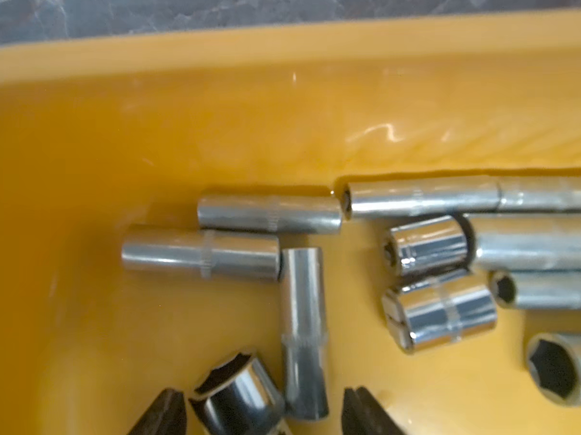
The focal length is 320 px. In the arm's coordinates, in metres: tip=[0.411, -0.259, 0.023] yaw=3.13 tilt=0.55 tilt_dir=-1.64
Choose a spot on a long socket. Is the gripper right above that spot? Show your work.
Long socket: pixel (206, 253)
Going straight down, the gripper lands at: (262, 401)
Offset right in the picture ≈ -0.017 m
Offset up in the picture ≈ 0.041 m
Picture right, in the arm's axes = (cos(yaw), sin(yaw)) = (cos(3.13), sin(3.13)) = (-1.000, 0.012)
Picture up, in the arm's axes = (-sin(yaw), cos(yaw)) = (-0.012, -1.000)
Move = offset right · picture right + offset up · picture up = -0.017 · (-1.000, 0.012) + 0.041 · (-0.012, -1.000) = (0.017, -0.041) m
New position = tip + move = (0.411, -0.259) + (0.017, -0.041) = (0.428, -0.300) m
Distance to move = √(0.017² + (-0.041)²) = 0.044 m
Lined up (within 0.02 m)? 0.044 ≥ 0.02, so no
